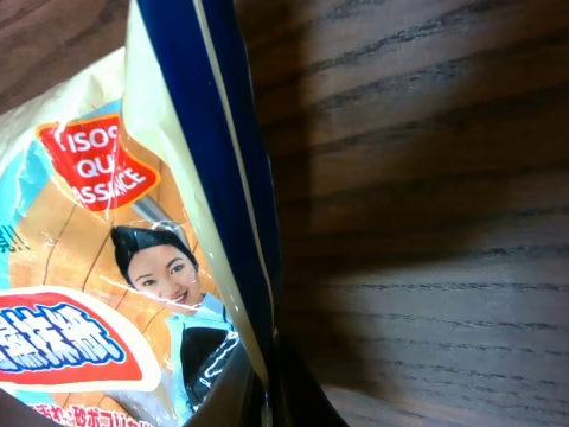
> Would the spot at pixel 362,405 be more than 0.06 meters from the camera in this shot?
Yep.
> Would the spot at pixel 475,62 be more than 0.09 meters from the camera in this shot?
Nope.
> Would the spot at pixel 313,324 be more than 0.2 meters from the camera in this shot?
Nope.
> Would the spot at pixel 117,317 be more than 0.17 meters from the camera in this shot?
Nope.
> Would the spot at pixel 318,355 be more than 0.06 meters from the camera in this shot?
Yep.
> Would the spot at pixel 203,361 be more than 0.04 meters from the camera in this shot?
Yep.
